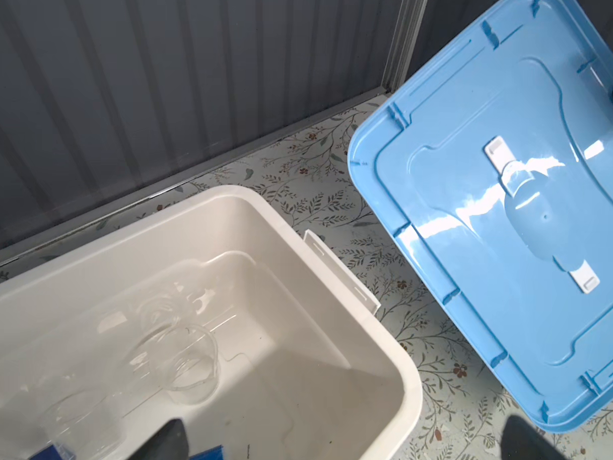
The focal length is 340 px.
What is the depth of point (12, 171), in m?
0.394
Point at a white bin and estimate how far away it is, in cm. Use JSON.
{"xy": [310, 411], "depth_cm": 36.2}
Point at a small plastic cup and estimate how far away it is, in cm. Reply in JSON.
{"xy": [78, 422], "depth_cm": 32.2}
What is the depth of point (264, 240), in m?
0.312
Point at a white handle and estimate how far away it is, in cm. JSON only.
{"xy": [314, 239], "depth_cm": 31.2}
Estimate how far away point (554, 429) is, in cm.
30.7
